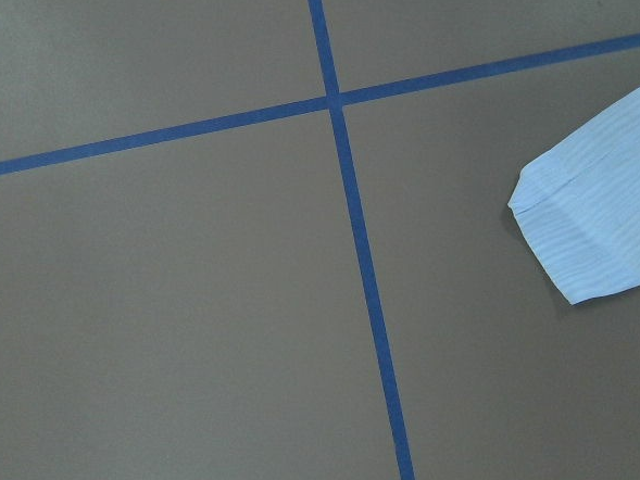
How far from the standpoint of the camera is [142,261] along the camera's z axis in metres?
0.376

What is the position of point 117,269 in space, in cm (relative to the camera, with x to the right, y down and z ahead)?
(-15.1, 2.2, 37.7)

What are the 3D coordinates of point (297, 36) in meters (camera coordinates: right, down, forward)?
(-0.017, -0.153, 0.379)

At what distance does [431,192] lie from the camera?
370 mm

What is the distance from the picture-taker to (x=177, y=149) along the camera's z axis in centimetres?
37.9

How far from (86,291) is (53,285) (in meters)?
0.026

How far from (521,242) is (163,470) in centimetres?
30.9

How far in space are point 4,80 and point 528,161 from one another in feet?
1.314

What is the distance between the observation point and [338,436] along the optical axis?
0.365 meters

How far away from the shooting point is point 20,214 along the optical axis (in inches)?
15.01

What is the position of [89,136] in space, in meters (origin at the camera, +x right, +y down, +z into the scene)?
(-0.175, -0.079, 0.382)

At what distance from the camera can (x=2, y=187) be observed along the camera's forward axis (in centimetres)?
38.3

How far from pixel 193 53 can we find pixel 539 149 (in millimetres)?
266

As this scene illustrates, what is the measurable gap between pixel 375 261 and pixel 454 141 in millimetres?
105

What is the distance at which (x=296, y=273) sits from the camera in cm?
37.1

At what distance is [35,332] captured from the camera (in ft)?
1.238

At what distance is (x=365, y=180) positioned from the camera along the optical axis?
0.372 meters

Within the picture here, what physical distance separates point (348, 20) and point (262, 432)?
311 mm
